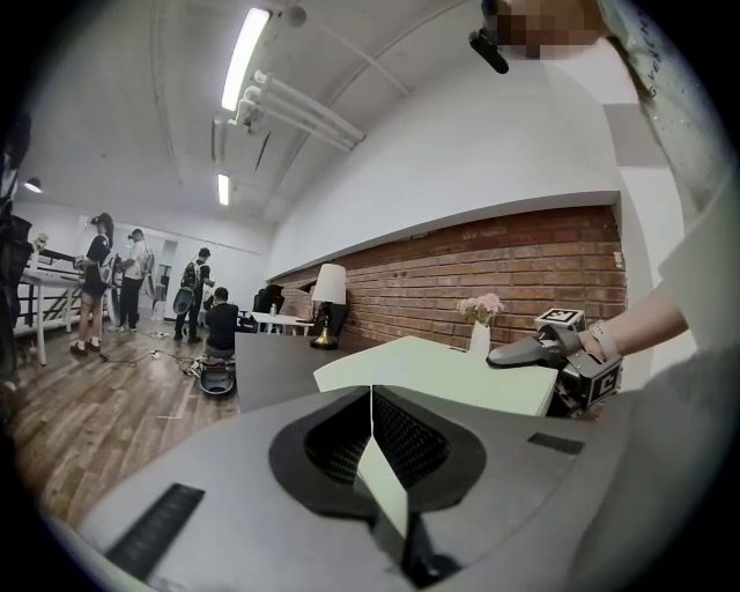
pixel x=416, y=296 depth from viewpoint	0.99 metres.
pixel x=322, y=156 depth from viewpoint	2.23 metres.
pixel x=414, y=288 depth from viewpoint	1.01 metres.
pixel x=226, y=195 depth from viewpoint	2.76 metres.
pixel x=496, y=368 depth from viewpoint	0.20 metres.
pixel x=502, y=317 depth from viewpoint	0.64 metres.
